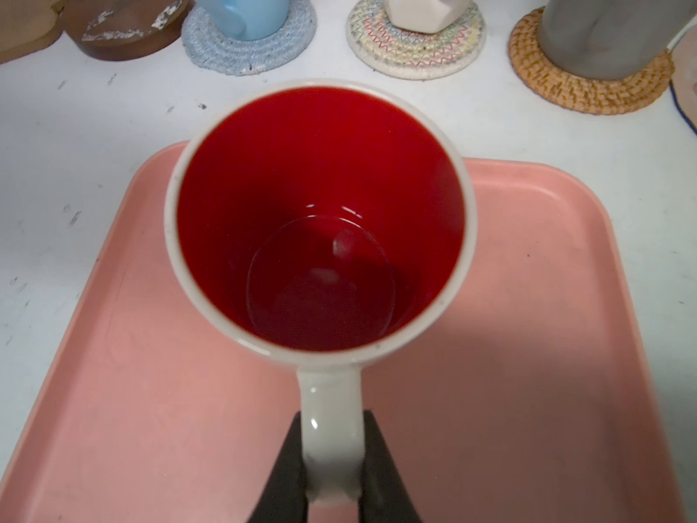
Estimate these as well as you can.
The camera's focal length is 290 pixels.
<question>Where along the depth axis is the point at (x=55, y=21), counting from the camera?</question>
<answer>23.5 cm.</answer>
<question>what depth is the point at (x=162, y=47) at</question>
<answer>It's about 23.0 cm away.</answer>
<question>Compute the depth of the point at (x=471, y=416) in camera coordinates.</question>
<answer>The point at (x=471, y=416) sits about 13.8 cm away.</answer>
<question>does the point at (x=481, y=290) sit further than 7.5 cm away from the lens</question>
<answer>Yes.</answer>
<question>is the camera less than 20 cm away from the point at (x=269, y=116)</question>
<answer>Yes.</answer>
